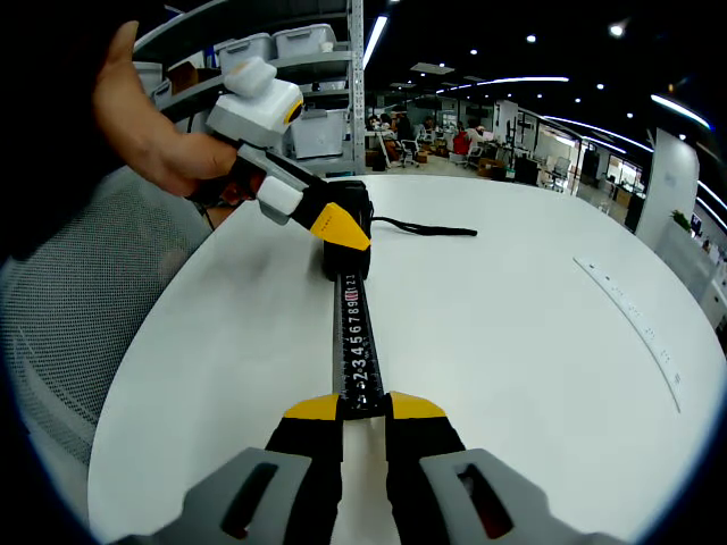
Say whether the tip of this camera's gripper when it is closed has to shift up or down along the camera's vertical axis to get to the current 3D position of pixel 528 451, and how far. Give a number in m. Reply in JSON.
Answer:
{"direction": "down", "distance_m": 0.043}

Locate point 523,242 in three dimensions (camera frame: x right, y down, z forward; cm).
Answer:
(23.3, -6.0, 30.5)

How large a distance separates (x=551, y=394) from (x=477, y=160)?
5.373m

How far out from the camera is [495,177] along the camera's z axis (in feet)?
12.253

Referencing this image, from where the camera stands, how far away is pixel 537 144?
413.0cm

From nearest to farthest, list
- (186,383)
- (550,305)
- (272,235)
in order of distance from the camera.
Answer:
(186,383), (550,305), (272,235)

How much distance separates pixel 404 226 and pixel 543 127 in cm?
674.4

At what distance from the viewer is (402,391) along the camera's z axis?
14.3 centimetres

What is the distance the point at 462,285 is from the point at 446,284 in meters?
0.016

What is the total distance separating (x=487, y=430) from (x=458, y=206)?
39.1cm

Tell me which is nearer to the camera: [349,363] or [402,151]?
[349,363]

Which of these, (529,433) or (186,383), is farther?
(186,383)

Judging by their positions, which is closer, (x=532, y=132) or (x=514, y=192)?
(x=514, y=192)

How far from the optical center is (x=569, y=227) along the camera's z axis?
0.376 metres

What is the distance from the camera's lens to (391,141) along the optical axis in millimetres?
3767

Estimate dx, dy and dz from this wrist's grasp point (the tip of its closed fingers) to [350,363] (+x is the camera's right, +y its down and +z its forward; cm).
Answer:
(-1.4, -1.4, 1.0)

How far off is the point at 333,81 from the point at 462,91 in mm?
5751

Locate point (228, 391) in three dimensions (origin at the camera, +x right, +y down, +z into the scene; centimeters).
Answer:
(-9.7, 7.6, 13.6)

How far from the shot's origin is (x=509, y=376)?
0.469 ft

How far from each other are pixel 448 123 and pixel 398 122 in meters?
2.169

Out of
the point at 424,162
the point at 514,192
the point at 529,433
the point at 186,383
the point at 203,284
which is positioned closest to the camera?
the point at 529,433

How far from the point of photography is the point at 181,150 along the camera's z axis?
0.454ft

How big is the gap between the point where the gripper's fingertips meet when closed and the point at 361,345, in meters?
0.032

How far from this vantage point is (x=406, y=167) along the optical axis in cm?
414.0

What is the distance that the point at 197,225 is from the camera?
333 millimetres

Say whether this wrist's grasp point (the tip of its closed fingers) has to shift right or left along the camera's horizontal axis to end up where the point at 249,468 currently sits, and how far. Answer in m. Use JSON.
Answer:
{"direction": "left", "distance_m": 0.038}

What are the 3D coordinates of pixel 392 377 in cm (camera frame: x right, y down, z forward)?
(1.6, 6.3, 15.1)
